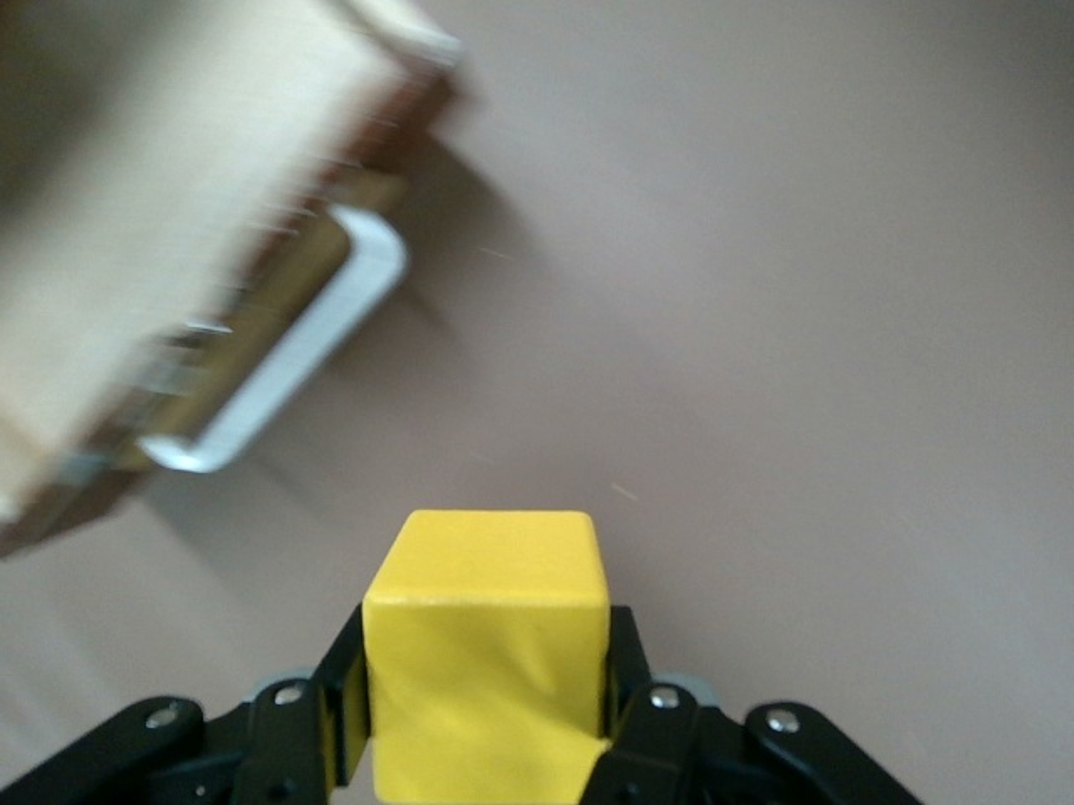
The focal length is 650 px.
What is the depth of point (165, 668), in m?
0.517
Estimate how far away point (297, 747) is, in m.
0.100
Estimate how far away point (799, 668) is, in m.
0.456
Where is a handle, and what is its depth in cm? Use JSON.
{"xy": [371, 272], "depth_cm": 31.6}
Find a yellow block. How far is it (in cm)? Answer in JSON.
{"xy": [487, 602], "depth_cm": 13.1}
